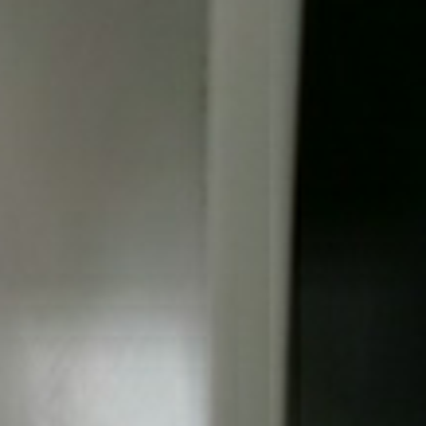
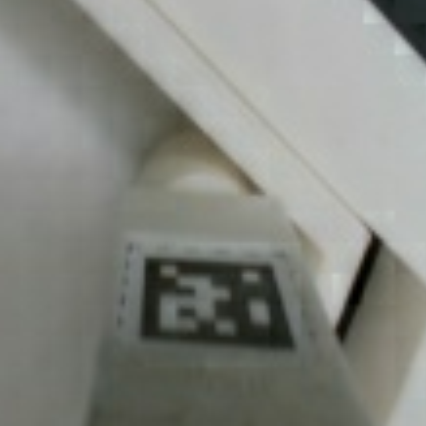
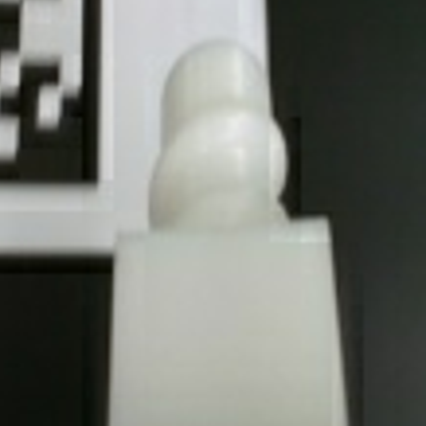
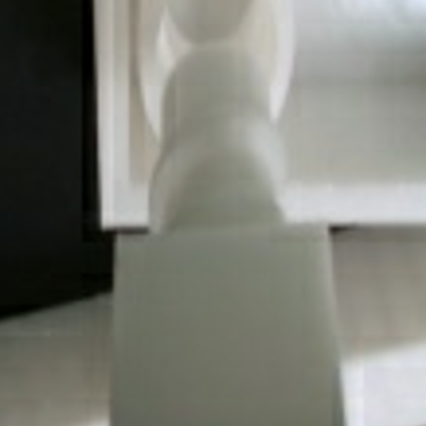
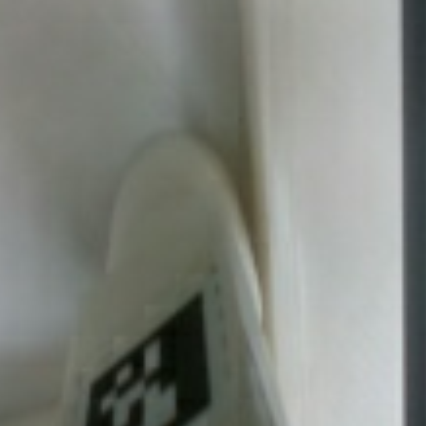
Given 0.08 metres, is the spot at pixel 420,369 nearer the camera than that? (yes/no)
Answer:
No.
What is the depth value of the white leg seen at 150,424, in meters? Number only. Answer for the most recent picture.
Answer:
0.083
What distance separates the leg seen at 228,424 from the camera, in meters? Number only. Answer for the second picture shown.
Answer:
0.064
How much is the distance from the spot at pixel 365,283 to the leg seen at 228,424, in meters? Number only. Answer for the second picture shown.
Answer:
0.080
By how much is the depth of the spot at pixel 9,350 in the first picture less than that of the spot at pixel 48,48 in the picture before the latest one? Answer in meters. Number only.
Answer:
0.072
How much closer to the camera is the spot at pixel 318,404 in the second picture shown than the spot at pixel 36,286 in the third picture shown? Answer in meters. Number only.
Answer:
0.101
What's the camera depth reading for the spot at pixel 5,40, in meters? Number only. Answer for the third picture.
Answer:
0.184
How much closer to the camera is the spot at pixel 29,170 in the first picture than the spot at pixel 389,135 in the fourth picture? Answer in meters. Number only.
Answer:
0.077
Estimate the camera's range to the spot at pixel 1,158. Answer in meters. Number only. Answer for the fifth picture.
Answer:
0.146
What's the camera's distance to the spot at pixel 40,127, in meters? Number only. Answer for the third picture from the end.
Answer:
0.179
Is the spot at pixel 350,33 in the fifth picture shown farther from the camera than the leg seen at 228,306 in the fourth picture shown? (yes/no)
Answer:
Yes.
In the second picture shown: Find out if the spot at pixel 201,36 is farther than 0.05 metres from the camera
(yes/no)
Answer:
Yes.
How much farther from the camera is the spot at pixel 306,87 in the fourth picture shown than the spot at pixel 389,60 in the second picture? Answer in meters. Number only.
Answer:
0.048
